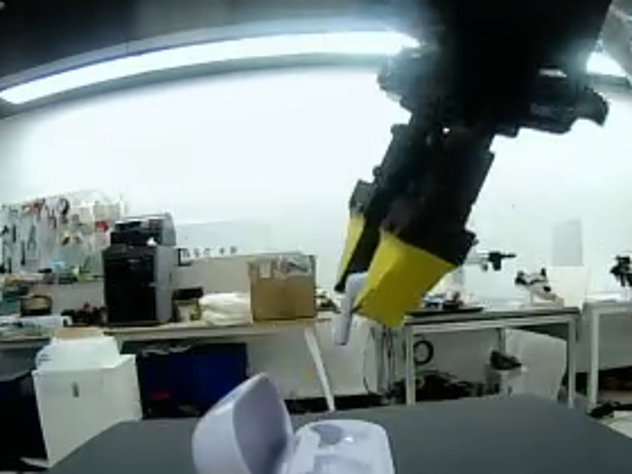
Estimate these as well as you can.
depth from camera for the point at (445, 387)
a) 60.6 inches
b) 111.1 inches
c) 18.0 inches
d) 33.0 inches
b) 111.1 inches
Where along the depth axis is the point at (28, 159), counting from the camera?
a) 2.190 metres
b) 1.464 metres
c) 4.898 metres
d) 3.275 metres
d) 3.275 metres
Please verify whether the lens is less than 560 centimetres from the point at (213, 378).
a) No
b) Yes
b) Yes
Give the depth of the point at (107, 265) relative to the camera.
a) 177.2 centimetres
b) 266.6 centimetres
b) 266.6 centimetres
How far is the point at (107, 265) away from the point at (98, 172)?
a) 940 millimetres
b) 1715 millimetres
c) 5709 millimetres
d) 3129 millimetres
a) 940 millimetres
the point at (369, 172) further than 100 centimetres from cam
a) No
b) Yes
b) Yes
